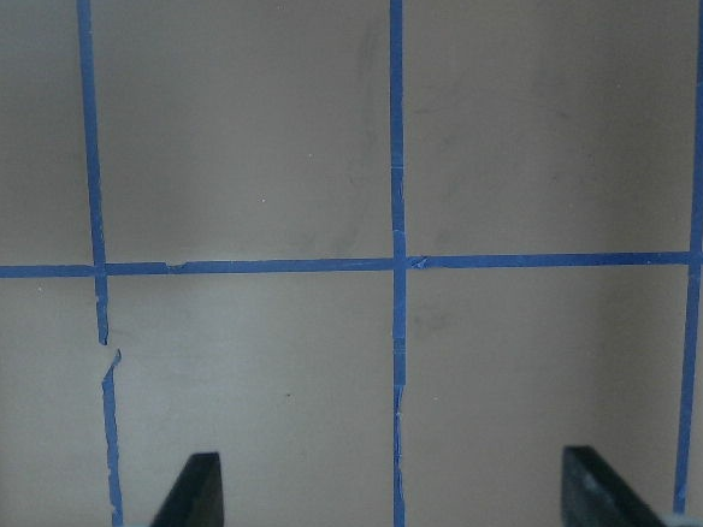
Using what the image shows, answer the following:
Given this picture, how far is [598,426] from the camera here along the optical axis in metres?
0.475

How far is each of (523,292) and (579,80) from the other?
0.173 metres

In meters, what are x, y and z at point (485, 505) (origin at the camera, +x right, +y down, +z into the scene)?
(0.116, 0.209, 0.485)

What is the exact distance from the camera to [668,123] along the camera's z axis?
0.440 metres

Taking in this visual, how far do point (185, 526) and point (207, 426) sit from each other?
38.5cm

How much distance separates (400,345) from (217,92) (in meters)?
0.253

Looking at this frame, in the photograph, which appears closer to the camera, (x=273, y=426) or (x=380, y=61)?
(x=380, y=61)

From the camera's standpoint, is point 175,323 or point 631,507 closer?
point 631,507

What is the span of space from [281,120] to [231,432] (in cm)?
26.4

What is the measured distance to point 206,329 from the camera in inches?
18.38

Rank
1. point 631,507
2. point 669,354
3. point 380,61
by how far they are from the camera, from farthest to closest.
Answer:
1. point 669,354
2. point 380,61
3. point 631,507

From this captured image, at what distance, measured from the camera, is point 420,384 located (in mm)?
471

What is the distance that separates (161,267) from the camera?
1.510 feet

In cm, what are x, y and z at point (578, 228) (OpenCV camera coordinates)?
(18.3, -2.9, 45.2)

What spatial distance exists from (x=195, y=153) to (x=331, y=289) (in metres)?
0.155

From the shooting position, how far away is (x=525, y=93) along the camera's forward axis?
43.8 centimetres

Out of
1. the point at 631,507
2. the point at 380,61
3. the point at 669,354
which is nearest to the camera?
the point at 631,507

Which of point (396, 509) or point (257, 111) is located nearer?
point (257, 111)

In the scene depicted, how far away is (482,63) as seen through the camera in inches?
17.15

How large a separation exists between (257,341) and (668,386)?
34.6 cm

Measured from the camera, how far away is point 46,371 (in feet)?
1.552

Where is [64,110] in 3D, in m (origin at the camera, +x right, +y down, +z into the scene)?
(-0.229, -0.123, 0.444)

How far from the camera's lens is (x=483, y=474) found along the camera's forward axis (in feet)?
1.579
